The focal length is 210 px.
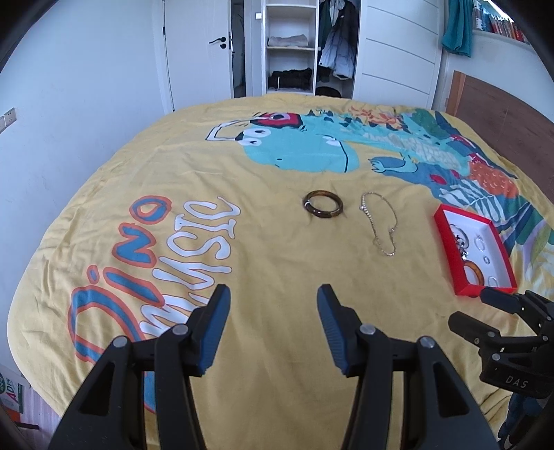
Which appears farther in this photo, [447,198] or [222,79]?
[222,79]

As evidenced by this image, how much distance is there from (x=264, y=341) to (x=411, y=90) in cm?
186.9

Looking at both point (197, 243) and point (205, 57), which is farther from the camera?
point (205, 57)

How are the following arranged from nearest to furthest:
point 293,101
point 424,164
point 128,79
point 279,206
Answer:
1. point 279,206
2. point 424,164
3. point 293,101
4. point 128,79

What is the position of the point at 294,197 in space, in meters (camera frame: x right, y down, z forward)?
(0.040, -0.071, 0.412)

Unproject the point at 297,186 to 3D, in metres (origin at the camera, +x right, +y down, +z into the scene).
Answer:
(0.049, -0.097, 0.432)

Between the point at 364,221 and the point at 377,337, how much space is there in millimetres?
335

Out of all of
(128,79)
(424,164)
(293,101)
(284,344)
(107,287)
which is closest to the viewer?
(284,344)

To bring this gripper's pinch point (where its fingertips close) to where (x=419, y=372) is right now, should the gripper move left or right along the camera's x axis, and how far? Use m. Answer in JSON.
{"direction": "right", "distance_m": 0.052}

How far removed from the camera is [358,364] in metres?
0.063

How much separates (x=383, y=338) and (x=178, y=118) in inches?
42.14

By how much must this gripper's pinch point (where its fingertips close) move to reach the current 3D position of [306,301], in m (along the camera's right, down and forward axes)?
(0.042, 0.054, 0.137)

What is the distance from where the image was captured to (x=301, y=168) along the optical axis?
482mm

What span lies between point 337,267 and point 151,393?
0.307m

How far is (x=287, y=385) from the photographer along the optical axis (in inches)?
7.44

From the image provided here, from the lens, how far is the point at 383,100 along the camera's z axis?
1.228m

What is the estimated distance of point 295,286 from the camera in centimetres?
28.3

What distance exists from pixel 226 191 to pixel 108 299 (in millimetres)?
303

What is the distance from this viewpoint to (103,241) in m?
0.325

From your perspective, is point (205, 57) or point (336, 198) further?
point (205, 57)

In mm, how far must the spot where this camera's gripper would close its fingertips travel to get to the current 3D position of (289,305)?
145

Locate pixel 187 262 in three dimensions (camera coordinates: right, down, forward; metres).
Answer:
(-0.129, 0.044, 0.298)

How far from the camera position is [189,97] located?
166.4 centimetres

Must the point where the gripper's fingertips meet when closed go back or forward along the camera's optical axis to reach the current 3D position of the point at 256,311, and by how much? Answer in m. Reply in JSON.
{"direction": "forward", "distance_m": 0.123}

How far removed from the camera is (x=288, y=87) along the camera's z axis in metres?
1.368

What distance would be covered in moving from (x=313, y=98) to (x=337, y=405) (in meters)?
1.244

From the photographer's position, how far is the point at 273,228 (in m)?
0.359
